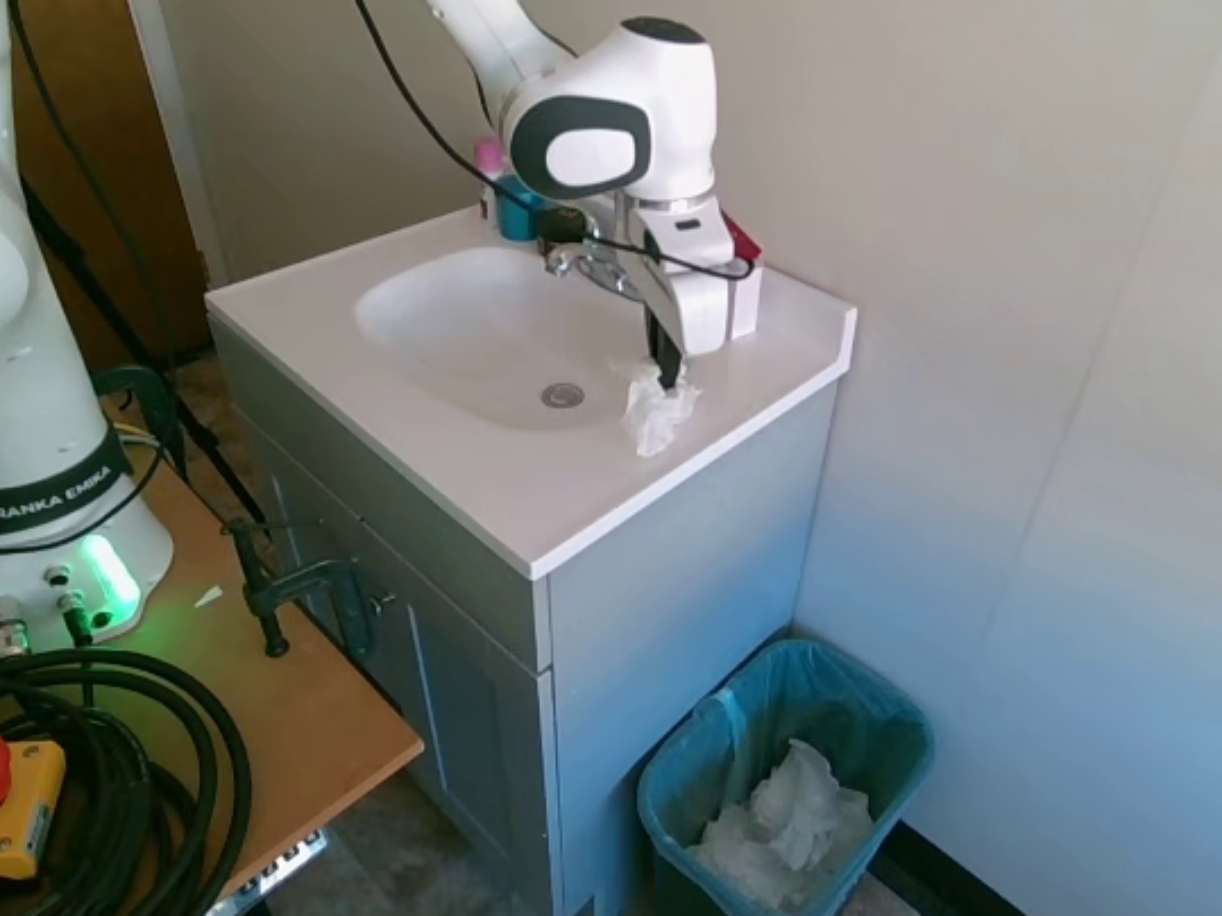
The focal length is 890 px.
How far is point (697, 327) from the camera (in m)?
0.752
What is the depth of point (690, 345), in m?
0.759
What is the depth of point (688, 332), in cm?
75.2
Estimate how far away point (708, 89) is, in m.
0.701
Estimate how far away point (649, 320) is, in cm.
87.0
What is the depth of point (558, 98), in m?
0.665
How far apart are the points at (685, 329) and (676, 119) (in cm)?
17.0
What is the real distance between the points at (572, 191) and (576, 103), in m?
0.067
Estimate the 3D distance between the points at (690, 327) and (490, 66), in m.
0.276
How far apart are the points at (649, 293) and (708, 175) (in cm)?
12.8
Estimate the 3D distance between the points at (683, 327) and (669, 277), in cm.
4.4
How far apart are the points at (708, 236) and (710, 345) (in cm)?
9.4
